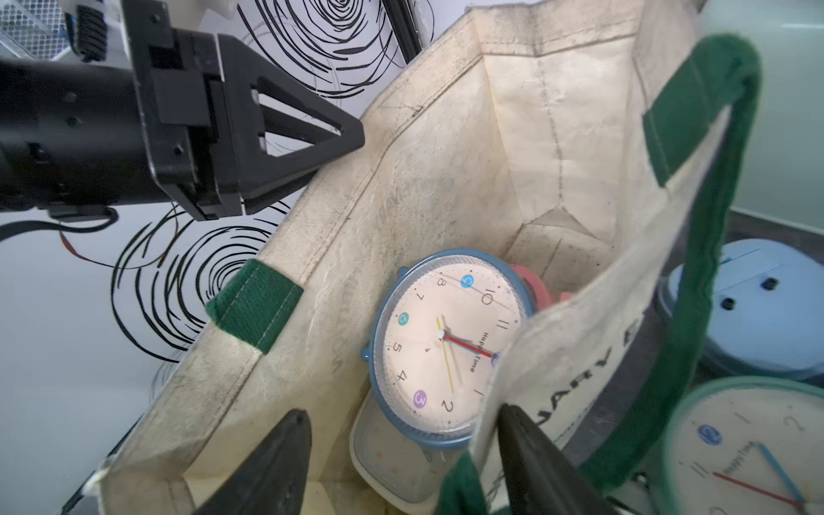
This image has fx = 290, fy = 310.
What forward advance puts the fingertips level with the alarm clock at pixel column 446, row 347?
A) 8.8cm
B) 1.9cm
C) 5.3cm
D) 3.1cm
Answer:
A)
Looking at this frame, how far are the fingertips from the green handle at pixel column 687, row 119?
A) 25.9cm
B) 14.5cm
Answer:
B)
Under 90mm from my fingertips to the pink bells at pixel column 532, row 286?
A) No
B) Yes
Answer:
A)
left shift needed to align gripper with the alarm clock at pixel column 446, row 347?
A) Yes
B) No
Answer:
B)
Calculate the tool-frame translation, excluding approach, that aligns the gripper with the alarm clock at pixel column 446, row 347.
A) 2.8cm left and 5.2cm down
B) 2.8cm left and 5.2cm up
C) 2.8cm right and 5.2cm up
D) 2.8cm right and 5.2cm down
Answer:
D)
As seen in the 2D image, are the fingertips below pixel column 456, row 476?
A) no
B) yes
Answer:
A)
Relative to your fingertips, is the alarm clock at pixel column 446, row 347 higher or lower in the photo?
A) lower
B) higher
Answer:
B)
